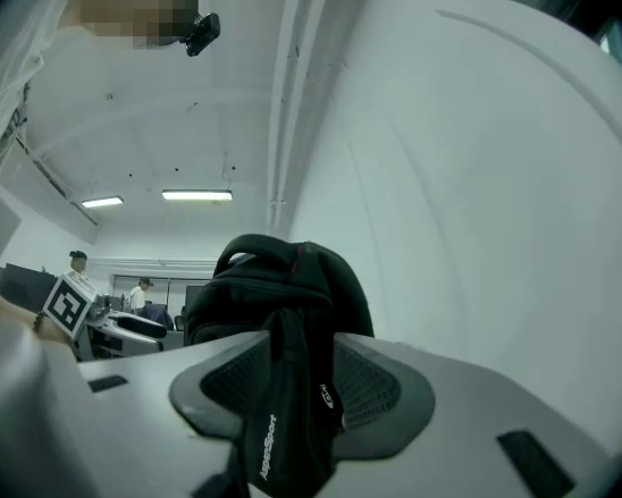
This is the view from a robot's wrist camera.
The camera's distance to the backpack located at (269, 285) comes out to 0.2 m.
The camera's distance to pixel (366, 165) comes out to 0.8 m.
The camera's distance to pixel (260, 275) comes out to 0.2 m.
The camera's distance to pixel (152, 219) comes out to 3.2 m.
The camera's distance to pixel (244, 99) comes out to 1.6 m.
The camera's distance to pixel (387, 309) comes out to 0.6 m.
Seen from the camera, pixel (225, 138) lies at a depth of 2.1 m.
